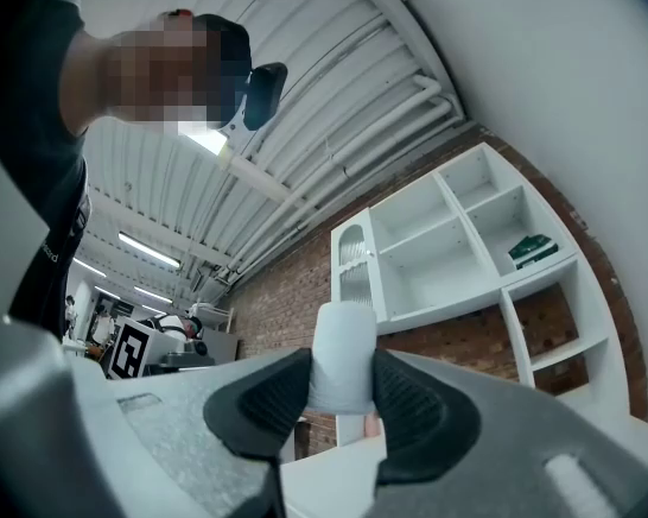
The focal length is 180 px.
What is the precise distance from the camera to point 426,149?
1.266m

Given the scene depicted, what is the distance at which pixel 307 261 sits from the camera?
1.931 metres

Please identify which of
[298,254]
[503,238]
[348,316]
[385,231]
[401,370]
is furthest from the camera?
[298,254]

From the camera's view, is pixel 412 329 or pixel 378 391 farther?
pixel 412 329

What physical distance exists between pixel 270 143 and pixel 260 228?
96.6cm

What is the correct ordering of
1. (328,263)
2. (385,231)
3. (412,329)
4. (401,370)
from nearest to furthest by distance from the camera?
(401,370) → (412,329) → (385,231) → (328,263)

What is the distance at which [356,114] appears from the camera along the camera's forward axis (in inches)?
54.80

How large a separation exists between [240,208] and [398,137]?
6.969 feet

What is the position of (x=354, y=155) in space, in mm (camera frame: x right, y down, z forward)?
(255, -928, 1451)

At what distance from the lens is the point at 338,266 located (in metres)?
1.012

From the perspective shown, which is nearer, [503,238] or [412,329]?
[503,238]

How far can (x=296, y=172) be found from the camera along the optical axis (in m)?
1.927

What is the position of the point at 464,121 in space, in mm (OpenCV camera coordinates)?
(1168, -1189, 1034)

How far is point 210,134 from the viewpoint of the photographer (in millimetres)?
1197

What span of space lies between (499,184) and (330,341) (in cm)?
110.0

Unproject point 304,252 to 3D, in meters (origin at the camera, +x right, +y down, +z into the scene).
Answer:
(-0.226, -0.075, 2.064)

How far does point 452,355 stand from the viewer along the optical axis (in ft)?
2.142

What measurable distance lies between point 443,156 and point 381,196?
62.1cm

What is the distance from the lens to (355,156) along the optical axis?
4.748ft

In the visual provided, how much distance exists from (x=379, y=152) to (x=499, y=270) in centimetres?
120.9

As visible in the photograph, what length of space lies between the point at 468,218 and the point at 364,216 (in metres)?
0.557

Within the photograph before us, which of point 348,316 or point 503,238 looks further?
point 503,238

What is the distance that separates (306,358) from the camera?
0.330ft
